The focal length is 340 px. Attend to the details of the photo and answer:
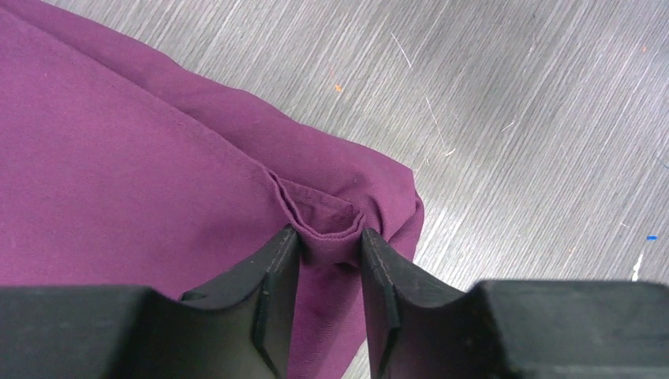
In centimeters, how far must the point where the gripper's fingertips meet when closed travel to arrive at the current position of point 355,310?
3.9

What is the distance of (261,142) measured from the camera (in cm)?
15.1

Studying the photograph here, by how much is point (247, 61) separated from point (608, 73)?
0.27 metres

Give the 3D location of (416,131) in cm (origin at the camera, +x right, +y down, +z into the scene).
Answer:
(5.8, -4.3, 24.3)

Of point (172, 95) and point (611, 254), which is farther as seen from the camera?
point (611, 254)

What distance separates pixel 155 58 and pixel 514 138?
233mm

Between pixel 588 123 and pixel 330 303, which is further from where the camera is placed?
pixel 588 123

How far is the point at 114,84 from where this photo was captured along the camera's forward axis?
14.7 cm

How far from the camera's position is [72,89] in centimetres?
14.6

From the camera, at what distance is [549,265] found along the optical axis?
0.812ft

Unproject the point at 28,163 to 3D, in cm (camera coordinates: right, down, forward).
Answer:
(-13.6, -1.3, 15.0)

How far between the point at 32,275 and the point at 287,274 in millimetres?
142

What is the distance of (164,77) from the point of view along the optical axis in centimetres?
15.1

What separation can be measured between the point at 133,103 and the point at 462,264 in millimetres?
223

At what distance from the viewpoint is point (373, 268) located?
9.6cm

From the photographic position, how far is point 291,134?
15.0cm

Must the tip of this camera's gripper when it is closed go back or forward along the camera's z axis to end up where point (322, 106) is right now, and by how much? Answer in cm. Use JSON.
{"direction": "forward", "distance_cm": 9.0}

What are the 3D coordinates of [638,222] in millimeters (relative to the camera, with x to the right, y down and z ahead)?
(227, 23, 251)

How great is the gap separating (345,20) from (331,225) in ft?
0.54

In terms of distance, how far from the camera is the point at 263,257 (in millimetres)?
102

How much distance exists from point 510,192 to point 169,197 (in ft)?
0.73

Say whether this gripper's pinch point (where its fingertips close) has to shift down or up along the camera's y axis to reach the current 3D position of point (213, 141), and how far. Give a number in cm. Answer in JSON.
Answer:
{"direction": "up", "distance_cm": 4.0}

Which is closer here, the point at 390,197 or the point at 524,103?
the point at 390,197

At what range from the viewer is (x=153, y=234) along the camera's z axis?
0.526ft

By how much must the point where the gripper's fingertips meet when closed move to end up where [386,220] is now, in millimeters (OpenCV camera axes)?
(26, -5, 1)
